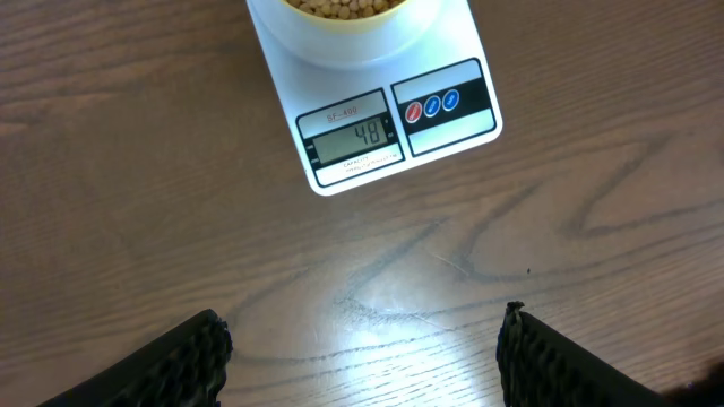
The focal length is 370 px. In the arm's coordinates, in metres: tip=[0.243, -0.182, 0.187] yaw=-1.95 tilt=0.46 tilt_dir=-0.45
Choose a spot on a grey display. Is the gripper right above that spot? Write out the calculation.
Grey display: at (353, 139)
Where the gripper would land: (356, 247)
Offset right in the image ≈ -0.003 m
Offset up in the image ≈ 0.081 m
Image right, in the arm's axes = (cos(yaw), sin(yaw)) = (cos(-1.95), sin(-1.95)) = (-0.370, -0.929)
Image up, in the arm's axes = (-sin(yaw), cos(yaw)) = (0.929, -0.370)
Move = offset right × image right + offset up × image up = -0.003 × (-0.370, -0.929) + 0.081 × (0.929, -0.370) = (0.076, -0.027) m
New position = tip + move = (0.243, -0.182) + (0.076, -0.027) = (0.319, -0.209) m
Length of the move = √(0.076² + (-0.027)²) = 0.081 m
Lined up (within 0.02 m)? 0.081 ≥ 0.02, so no
